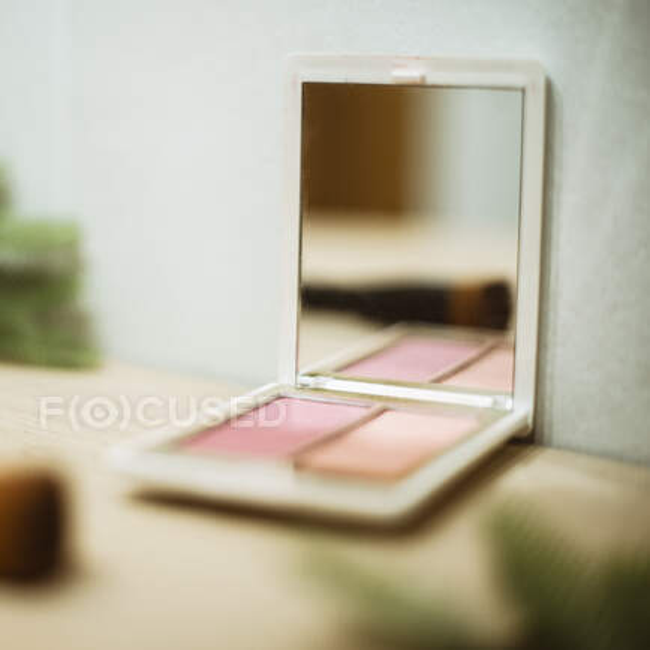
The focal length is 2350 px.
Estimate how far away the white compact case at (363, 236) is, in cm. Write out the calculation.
Edge pixels: (333, 55), (336, 523)
Physical span ≈ 11.4 cm
Apparent span = √((336 - 333)² + (523 - 55)²) = 468 px
Distance from the camera = focal length × physical span / apparent span = 2350 × 11.4 / 468 = 57.2 cm
